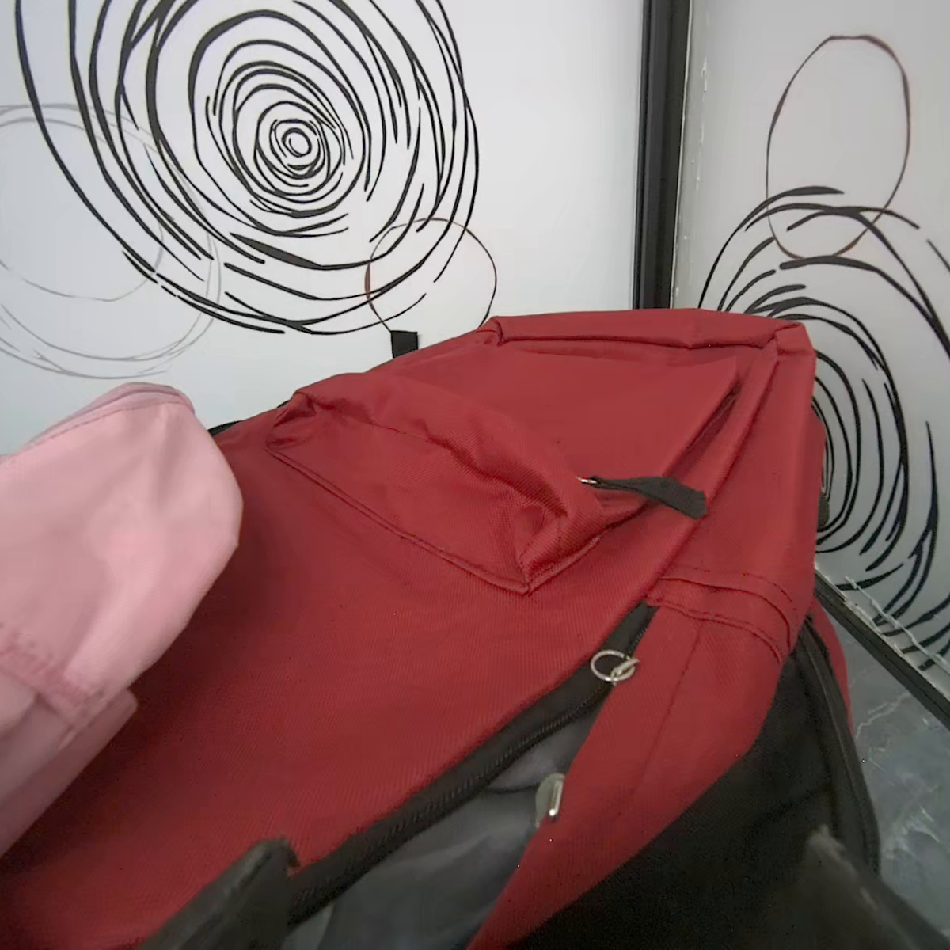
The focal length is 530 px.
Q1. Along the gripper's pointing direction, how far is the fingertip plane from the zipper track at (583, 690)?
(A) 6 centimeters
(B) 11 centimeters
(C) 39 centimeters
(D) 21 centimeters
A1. A

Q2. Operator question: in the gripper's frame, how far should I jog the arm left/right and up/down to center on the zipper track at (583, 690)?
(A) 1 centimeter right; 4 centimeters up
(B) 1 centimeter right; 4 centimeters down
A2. B

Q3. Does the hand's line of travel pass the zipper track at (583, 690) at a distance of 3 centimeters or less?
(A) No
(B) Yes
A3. A

